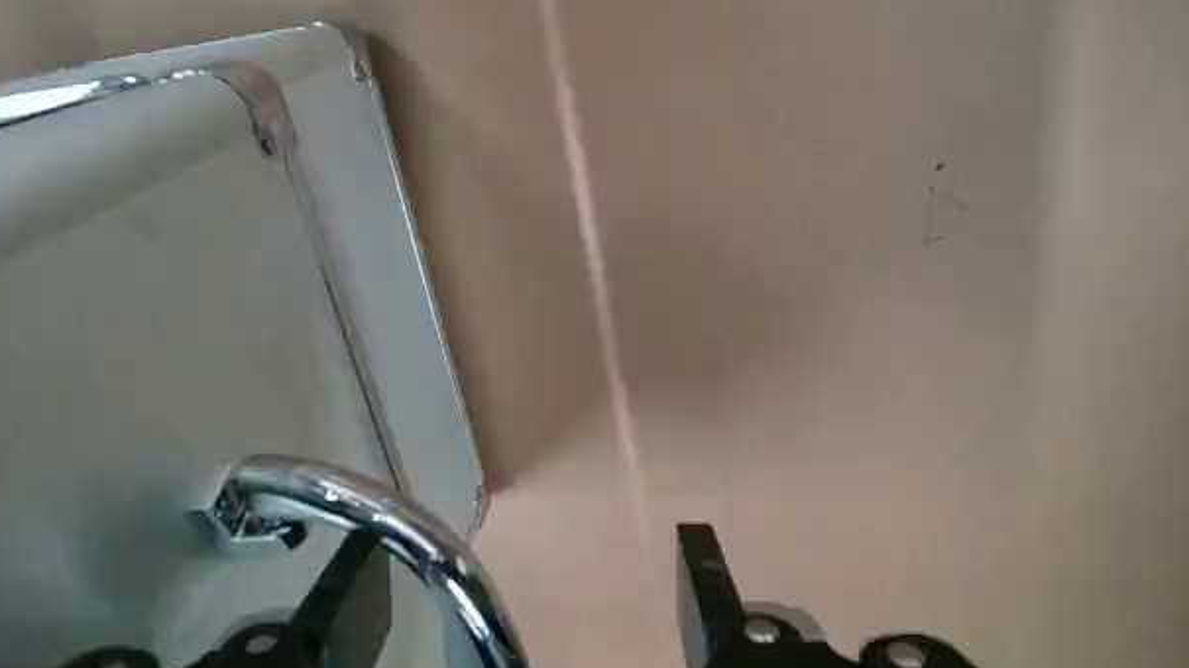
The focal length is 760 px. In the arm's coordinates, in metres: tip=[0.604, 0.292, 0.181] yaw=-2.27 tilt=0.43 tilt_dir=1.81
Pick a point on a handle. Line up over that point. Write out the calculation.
Handle: pixel (390, 537)
Where the gripper would land: (671, 233)
Error right in the image ~ -0.023 m
Error up in the image ~ 0.013 m (measured in the arm's xy plane; from this camera angle, the point appears below the landing spot)
Image right, in the arm's axes = (cos(yaw), sin(yaw)) = (cos(-2.27), sin(-2.27)) = (-0.644, -0.765)
Image up, in the arm's axes = (-sin(yaw), cos(yaw)) = (0.765, -0.644)
Move = error right * image right + error up * image up = -0.023 * (-0.644, -0.765) + 0.013 * (0.765, -0.644) = (0.025, 0.009) m
Target = tip + move = (0.604, 0.292) + (0.025, 0.009) = (0.629, 0.301) m
Length of the move = sqrt(0.025**2 + 0.009**2) = 0.027 m
Lined up before moving (within 0.02 m)? 0.027 >= 0.02, so no
